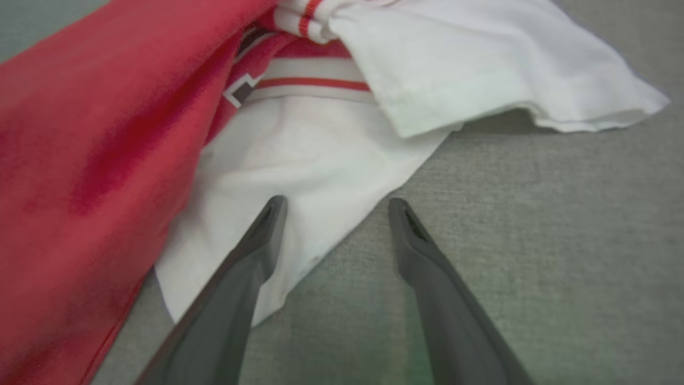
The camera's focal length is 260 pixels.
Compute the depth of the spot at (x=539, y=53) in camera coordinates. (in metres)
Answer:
The spot at (x=539, y=53) sits about 0.10 metres away.
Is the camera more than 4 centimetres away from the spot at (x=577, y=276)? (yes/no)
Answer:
yes
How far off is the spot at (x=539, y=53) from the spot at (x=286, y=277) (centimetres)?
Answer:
approx 13 centimetres
